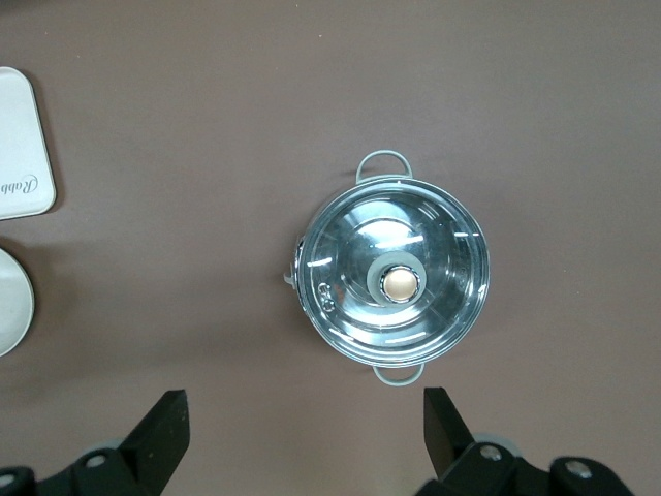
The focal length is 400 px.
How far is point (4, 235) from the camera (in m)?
0.629
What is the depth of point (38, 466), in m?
0.674
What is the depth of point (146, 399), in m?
0.660
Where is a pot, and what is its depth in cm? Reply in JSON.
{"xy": [388, 278], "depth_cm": 44.7}
